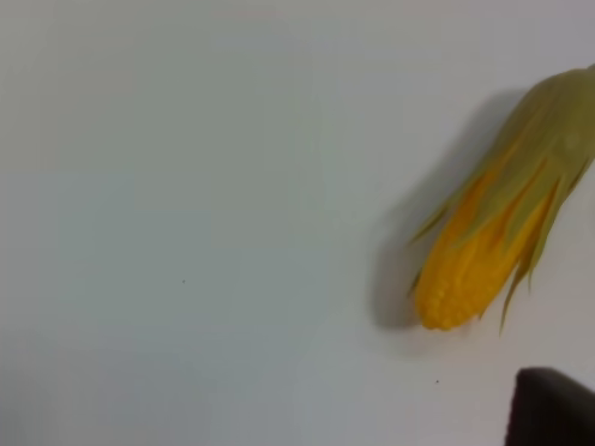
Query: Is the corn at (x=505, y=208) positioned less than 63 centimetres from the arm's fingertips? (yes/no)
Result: Yes
